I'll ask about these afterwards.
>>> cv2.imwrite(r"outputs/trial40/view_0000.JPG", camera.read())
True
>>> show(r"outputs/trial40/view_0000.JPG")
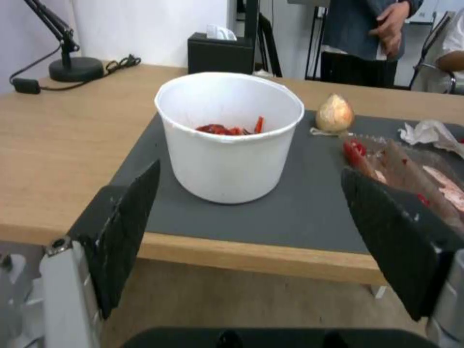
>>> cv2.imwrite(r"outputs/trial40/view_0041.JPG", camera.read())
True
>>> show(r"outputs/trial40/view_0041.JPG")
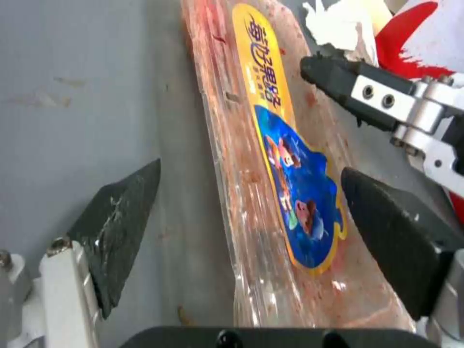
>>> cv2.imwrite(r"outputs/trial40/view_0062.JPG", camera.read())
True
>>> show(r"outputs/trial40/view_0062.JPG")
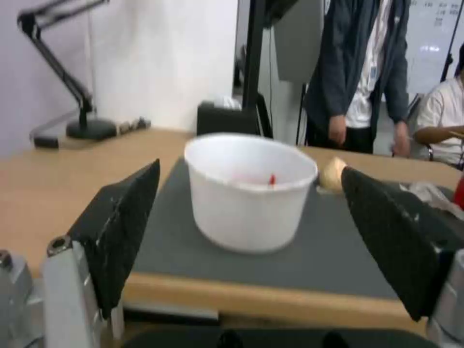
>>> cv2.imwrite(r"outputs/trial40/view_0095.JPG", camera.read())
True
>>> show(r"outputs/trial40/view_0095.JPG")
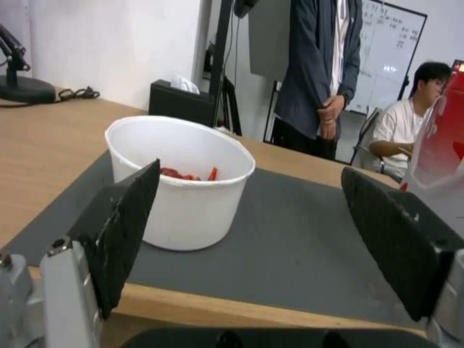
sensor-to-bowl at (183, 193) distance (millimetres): 283
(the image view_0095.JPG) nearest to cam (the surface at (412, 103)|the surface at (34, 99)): surface at (34, 99)
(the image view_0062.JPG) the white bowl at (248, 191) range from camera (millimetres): 306
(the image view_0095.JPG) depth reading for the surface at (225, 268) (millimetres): 327
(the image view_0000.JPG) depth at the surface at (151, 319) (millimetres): 1022
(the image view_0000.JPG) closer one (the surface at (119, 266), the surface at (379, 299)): surface at (119, 266)
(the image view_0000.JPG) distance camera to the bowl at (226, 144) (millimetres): 281
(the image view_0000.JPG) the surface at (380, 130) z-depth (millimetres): 565
